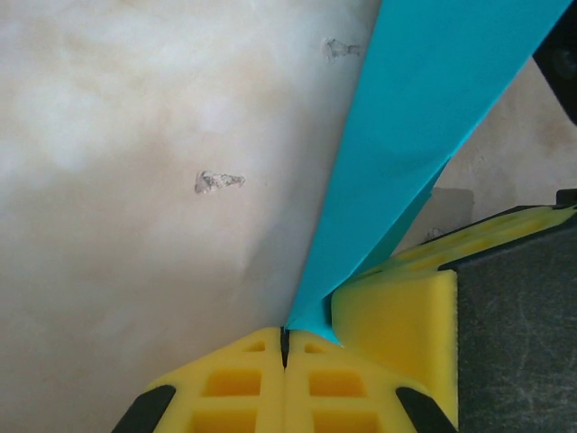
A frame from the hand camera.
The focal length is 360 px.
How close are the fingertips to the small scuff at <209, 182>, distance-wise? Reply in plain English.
Right now, the small scuff at <209, 182> is 48 mm from the gripper tips.

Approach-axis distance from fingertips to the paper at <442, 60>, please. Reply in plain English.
Along the tool axis, the paper at <442, 60> sits beyond the tool tip by 26 mm.

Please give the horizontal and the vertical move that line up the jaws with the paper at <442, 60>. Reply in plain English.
Depth aside, aligning with the paper at <442, 60> needs a move of 38 mm to the right and 69 mm up.

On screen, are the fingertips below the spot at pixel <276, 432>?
No.

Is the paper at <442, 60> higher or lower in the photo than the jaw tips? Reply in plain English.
In the photo, the paper at <442, 60> appears higher than the jaw tips.

